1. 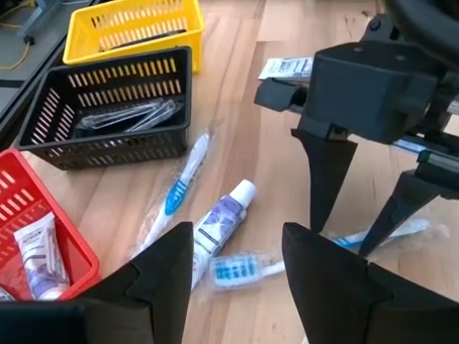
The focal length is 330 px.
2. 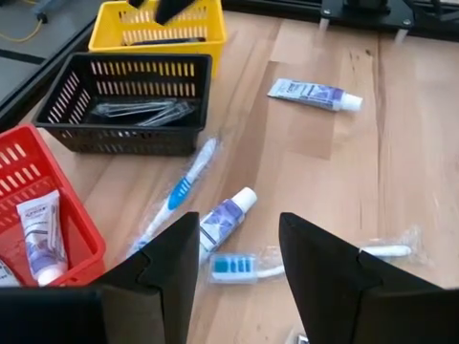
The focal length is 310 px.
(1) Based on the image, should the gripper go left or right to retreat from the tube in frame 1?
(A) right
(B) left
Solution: (A) right
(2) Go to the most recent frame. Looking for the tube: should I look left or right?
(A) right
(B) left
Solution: (B) left
